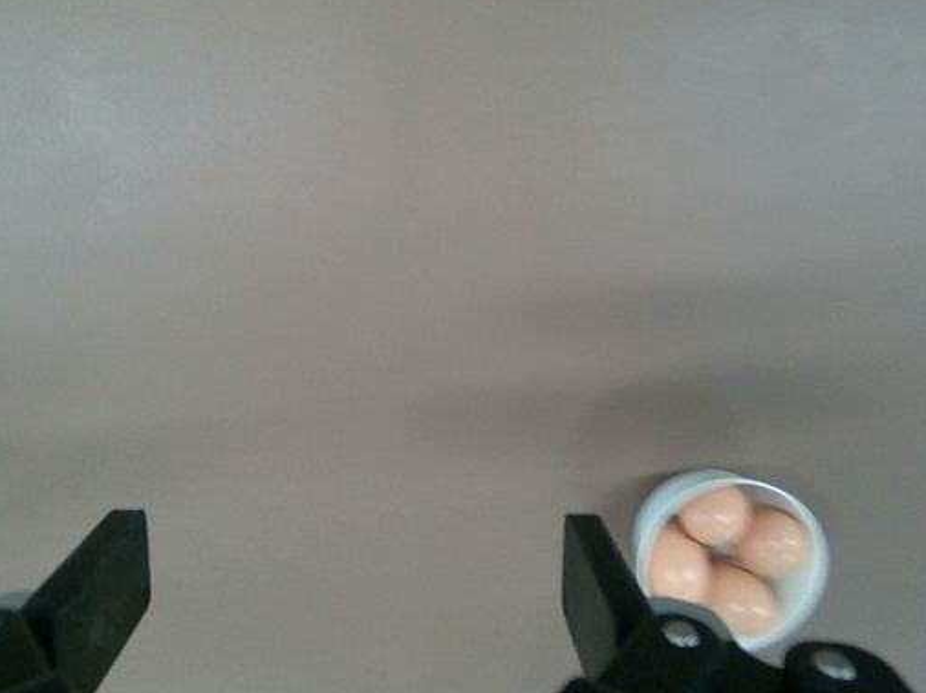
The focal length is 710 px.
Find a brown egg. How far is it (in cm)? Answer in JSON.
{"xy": [773, 547], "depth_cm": 44.0}
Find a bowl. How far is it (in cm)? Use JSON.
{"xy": [800, 589], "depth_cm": 44.8}
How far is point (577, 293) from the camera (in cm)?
47.2
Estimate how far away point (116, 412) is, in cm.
48.2
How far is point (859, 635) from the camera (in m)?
0.51
